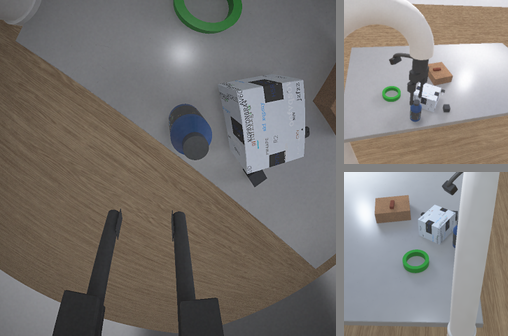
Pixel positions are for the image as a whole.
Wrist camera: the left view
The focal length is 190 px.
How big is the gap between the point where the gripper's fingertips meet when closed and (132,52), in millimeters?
245

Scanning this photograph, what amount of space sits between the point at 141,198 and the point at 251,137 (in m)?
1.226

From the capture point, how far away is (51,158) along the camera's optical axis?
3.976ft

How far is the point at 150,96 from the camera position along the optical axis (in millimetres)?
297

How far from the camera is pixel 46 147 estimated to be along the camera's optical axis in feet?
3.826

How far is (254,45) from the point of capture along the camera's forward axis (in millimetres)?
251

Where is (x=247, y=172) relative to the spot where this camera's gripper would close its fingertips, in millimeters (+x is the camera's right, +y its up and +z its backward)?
(138, 34, -106)

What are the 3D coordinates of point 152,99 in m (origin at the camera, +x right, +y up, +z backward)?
(-0.024, 0.114, -0.299)

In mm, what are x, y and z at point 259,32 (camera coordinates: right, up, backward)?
(156, 228, -237)

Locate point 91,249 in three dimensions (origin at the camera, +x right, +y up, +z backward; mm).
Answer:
(-791, -849, -1740)

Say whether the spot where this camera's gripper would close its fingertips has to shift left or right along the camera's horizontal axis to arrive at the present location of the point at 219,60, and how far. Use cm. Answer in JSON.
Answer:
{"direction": "right", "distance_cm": 10.3}

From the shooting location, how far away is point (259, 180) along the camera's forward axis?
13.64 inches

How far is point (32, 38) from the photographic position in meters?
0.223

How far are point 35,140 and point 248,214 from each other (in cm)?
181.5

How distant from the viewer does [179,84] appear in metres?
0.288

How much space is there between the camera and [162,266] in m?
1.888

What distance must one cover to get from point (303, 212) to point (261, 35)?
0.476 metres

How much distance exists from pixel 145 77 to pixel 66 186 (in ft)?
4.356

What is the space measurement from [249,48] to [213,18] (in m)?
0.077

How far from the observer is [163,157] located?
4.034 feet

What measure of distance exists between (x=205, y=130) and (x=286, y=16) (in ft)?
0.921
